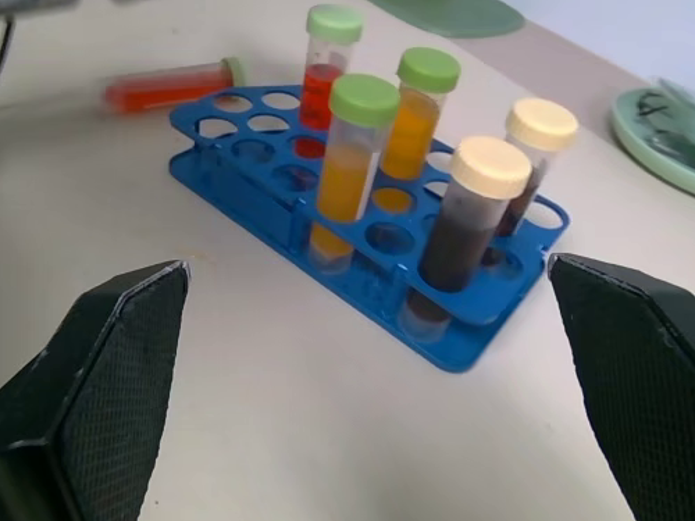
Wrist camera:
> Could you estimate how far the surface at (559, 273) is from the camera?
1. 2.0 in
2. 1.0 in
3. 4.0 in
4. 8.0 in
3. 4.0 in
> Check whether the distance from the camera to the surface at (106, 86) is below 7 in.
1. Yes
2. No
2. No
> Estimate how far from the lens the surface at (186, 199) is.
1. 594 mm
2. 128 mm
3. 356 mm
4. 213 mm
3. 356 mm
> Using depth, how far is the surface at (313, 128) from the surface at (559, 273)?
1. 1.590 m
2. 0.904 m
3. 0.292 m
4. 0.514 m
3. 0.292 m
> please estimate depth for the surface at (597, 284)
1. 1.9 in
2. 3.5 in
2. 3.5 in
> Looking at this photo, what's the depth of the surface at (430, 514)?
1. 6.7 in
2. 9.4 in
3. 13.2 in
2. 9.4 in
